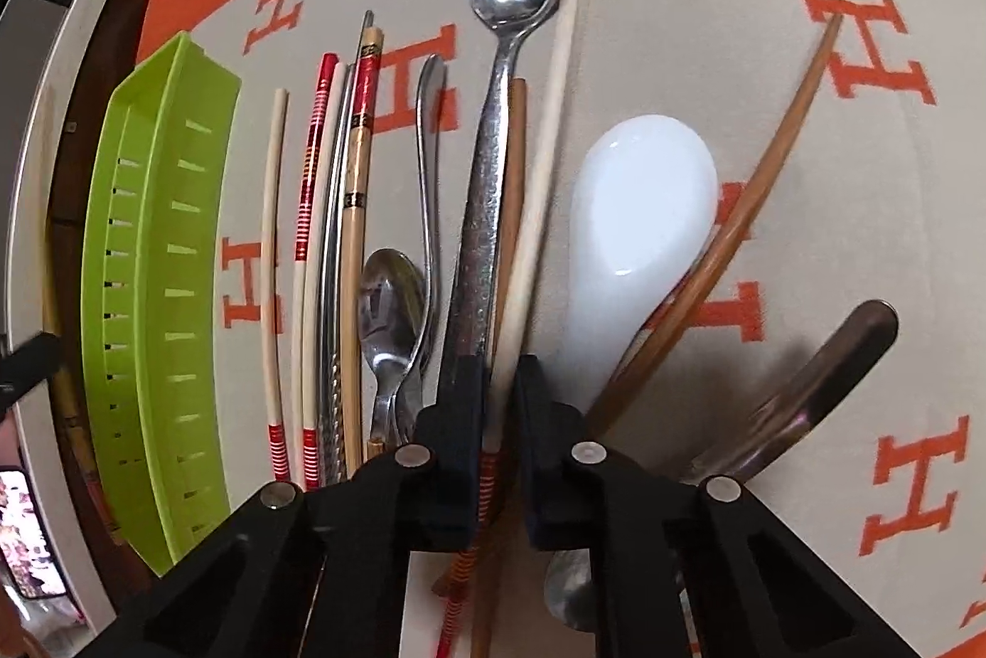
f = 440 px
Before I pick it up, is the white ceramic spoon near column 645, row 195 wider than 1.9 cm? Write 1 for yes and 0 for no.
1
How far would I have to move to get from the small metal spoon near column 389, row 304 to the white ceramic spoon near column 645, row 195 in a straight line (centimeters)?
8.3 cm
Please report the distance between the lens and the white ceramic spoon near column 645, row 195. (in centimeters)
10.6 cm
